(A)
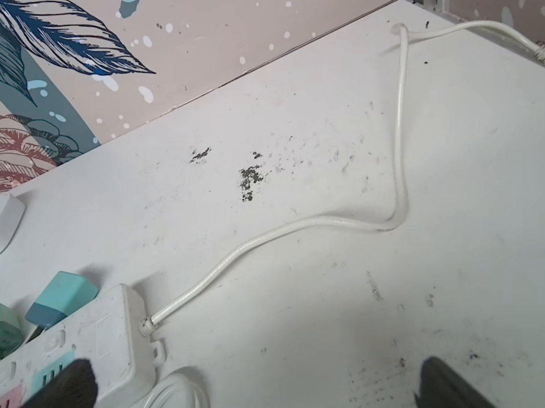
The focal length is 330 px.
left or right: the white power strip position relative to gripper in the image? left
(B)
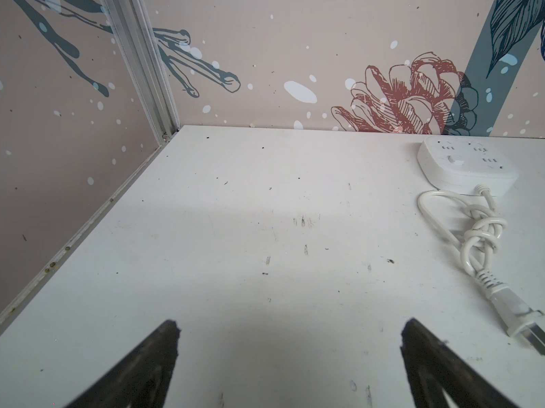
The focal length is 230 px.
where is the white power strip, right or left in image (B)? right
